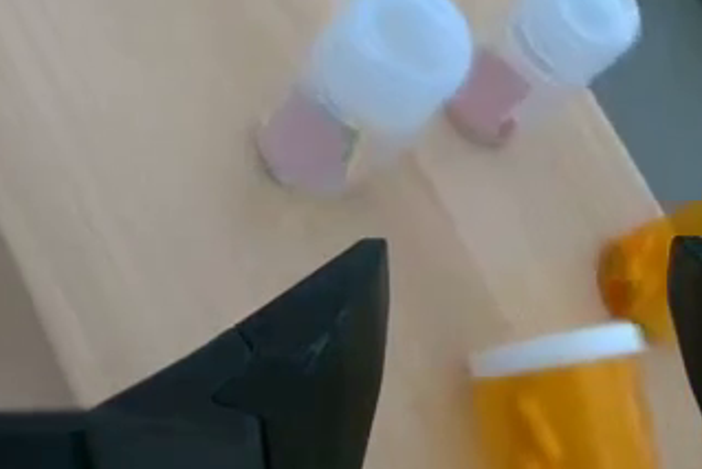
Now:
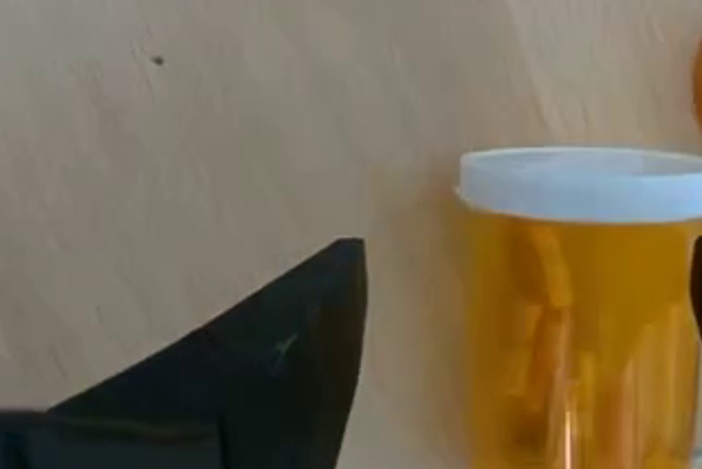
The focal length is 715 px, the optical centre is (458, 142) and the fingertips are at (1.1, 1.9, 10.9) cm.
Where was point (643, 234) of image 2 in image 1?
[599, 366]
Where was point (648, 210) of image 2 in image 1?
[598, 345]
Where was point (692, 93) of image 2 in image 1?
[601, 297]
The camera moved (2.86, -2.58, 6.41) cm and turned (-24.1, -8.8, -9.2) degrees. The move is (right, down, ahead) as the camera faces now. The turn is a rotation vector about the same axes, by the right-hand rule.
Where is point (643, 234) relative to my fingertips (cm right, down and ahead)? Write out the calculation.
In image 1: (599, 366)
Lens distortion: small
Without the rotation = (599, 366) rotated by (24.1, 8.8, 9.2) degrees = (695, 90)
Disparity in y = 90 - 234 = -144 px
Pixels from centre = 90 - 142 = -52 px
Depth = (focal length * move down - pixels from centre * move ahead) / disparity = (715 * (-2.58) - (-52) * 6.41) / (-144) = (-1844.7 - (-333.32)) / (-144) = -1511.38 / (-144) = 10.5 cm
Right of the camera = (x - centre x) * depth / focal length = (643 - 458) * 10.5 / 715 = 2.7 cm
Down from the camera = (y - centre y) * depth / focal length = (234 - 142) * 10.5 / 715 = 1.4 cm
From the fingertips = (right, down, depth) - fingertips = (2.7, 1.4, 10.5) - (1.1, 1.9, 10.9) = (1.6, -0.5, -0.4) cm
If I closed now, would that point be between the fingertips? yes
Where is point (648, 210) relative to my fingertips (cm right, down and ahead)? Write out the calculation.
In image 1: (598, 345)
Lens distortion: small
Without the rotation = (598, 345) rotated by (24.1, 8.8, 9.2) degrees = (700, 70)
Disparity in y = 70 - 210 = -140 px
Pixels from centre = 70 - 142 = -72 px
Depth = (focal length * move down - pixels from centre * move ahead) / disparity = (715 * (-2.58) - (-72) * 6.41) / (-140) = (-1844.7 - (-461.52)) / (-140) = -1383.18 / (-140) = 9.9 cm
Right of the camera = (x - centre x) * depth / focal length = (648 - 458) * 9.9 / 715 = 2.6 cm
Down from the camera = (y - centre y) * depth / focal length = (210 - 142) * 9.9 / 715 = 0.9 cm
From the fingertips = (right, down, depth) - fingertips = (2.6, 0.9, 9.9) - (1.1, 1.9, 10.9) = (1.5, -1.0, -1.0) cm
If I closed now, would that point be between the fingertips? maybe
